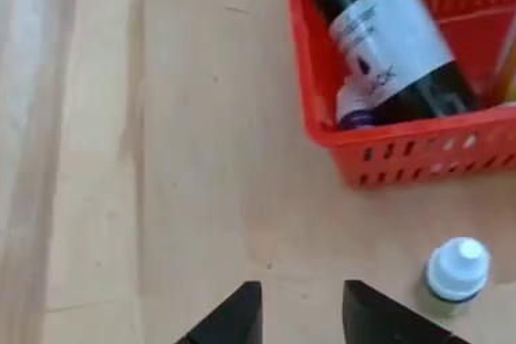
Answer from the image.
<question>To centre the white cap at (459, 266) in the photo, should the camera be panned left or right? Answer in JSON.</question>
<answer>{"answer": "right"}</answer>
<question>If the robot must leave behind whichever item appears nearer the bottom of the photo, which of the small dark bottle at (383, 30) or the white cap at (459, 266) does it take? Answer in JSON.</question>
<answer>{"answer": "the small dark bottle"}</answer>
